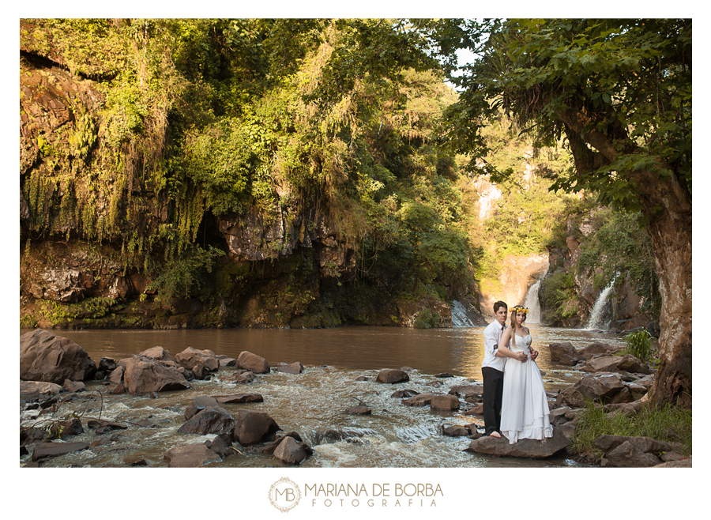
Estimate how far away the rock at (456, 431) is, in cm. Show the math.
Endpoints: (441, 429), (470, 429)
True size ≈ 30.4 cm
Size in the image = 470 - 441 = 29 px
Focal length ≈ 470 px
Depth = focal length × true size / size in the image = 470 × 30.4 / 29 = 492.7 cm
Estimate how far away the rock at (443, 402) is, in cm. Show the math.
Endpoints: (430, 402), (459, 403)
True size ≈ 39.5 cm
Size in the image = √((459 - 430)² + (403 - 402)²) = 29 px
Depth = focal length × true size / size in the image = 470 × 39.5 / 29 = 640.2 cm
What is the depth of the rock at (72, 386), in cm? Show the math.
Endpoints: (62, 385), (86, 388)
True size ≈ 35.3 cm
Size in the image = √((86 - 62)² + (388 - 385)²) = 24 px
Depth = focal length × true size / size in the image = 470 × 35.3 / 24 = 691.3 cm
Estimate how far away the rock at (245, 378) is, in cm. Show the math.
Endpoints: (236, 377), (254, 377)
True size ≈ 32.1 cm
Size in the image = 254 - 236 = 18 px
Depth = focal length × true size / size in the image = 470 × 32.1 / 18 = 838.2 cm
